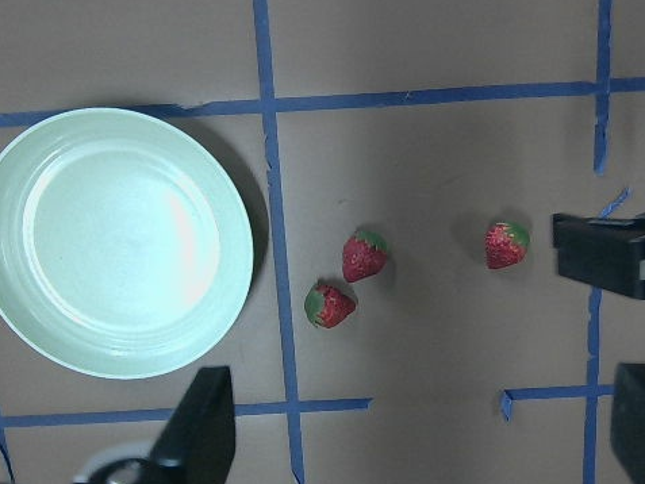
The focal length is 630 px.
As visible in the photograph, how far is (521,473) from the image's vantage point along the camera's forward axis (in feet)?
1.681

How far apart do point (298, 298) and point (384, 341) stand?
0.075m

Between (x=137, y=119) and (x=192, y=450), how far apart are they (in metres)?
0.360

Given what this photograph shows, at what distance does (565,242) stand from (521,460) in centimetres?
27.9

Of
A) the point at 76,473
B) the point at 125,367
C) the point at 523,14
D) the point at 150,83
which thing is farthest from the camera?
the point at 76,473

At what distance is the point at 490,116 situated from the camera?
0.442 metres

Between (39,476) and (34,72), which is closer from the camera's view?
(34,72)

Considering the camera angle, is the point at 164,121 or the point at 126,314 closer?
the point at 164,121

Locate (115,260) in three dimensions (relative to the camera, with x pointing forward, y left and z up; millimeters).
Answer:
(483, 152, -13)

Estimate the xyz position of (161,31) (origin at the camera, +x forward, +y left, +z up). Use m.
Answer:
(0.443, 0.110, 0.145)

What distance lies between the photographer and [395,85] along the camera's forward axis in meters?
0.441

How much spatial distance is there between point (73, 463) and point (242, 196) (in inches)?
10.45

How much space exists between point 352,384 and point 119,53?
29.9 centimetres

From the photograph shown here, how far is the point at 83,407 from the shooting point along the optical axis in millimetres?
523

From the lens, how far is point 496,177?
0.452 metres

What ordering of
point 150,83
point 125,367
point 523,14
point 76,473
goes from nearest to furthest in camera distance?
point 523,14 → point 150,83 → point 125,367 → point 76,473

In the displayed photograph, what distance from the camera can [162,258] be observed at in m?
0.480

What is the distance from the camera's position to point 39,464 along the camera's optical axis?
0.539 metres

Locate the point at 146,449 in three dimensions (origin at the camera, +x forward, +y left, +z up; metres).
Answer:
(0.528, 0.141, -0.167)

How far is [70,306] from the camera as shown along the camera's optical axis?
49.2 centimetres

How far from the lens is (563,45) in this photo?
1.396 ft

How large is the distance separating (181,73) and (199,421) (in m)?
0.369
